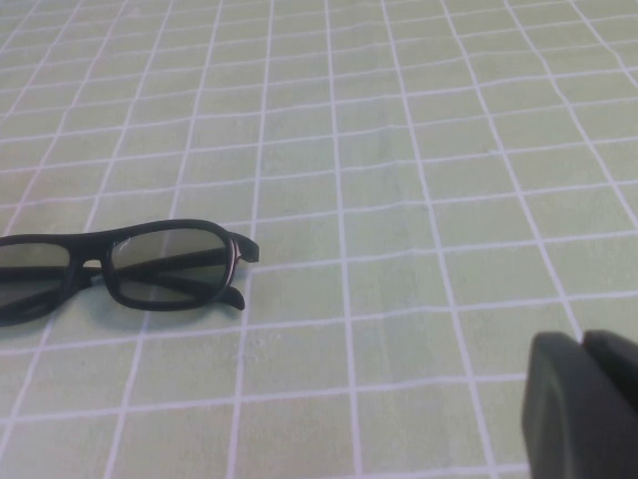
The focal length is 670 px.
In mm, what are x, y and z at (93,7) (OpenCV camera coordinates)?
(-217, -224, 662)

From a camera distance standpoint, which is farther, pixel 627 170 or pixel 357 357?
pixel 627 170

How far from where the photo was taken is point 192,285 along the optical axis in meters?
0.332

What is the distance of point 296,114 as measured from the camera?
1.521ft

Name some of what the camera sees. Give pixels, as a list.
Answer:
- glasses [107, 273]

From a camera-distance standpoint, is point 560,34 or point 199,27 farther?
point 199,27

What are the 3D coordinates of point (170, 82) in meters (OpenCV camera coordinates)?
(-0.114, -0.121, 0.523)

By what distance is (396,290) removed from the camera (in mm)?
321

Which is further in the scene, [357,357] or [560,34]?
[560,34]

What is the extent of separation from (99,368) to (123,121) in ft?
0.753

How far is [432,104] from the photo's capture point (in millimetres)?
450

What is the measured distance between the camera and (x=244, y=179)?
1.347 ft

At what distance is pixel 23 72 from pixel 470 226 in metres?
0.412

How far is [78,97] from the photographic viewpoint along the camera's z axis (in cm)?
52.0

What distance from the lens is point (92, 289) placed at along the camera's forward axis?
35.1cm

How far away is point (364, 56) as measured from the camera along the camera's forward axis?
516 mm

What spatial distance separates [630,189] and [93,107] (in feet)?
1.215

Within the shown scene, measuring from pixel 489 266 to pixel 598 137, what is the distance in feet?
0.429
